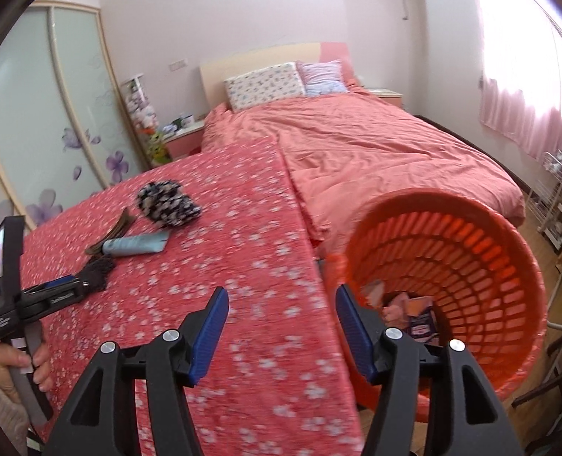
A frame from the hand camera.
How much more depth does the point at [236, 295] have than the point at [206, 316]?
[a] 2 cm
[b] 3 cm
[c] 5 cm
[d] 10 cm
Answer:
[d]
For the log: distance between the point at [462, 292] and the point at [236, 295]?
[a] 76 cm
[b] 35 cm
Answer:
[b]
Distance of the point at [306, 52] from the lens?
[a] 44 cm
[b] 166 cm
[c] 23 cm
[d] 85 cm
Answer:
[b]
